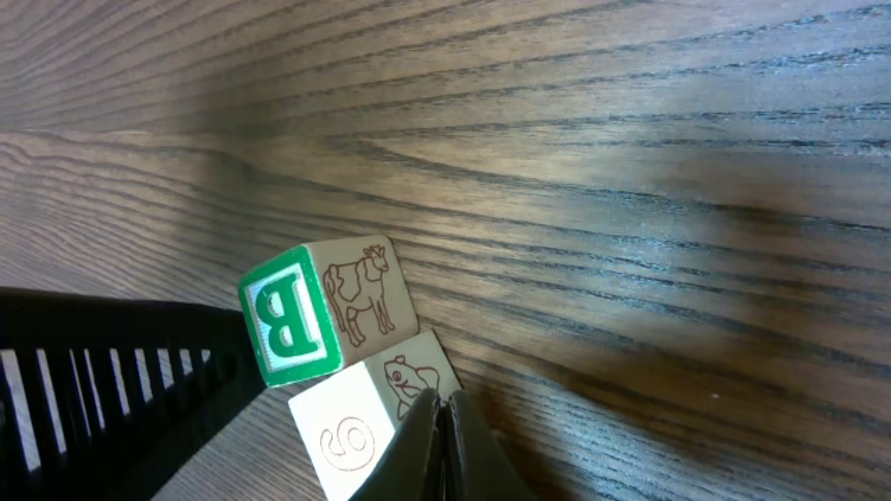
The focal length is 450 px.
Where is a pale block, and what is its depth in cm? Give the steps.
Pixel: (351, 409)
Endpoints: (308, 453), (455, 379)
Size in pixels = √((455 − 308)² + (453 − 379)²) = 165 px
Actual size ≈ 3.9 cm
Depth = focal length × actual size ÷ size in pixels = 450 × 3.9 ÷ 165 = 10.6 cm
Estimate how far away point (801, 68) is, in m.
0.077
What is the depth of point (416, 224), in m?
0.122
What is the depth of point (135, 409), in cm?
10.1
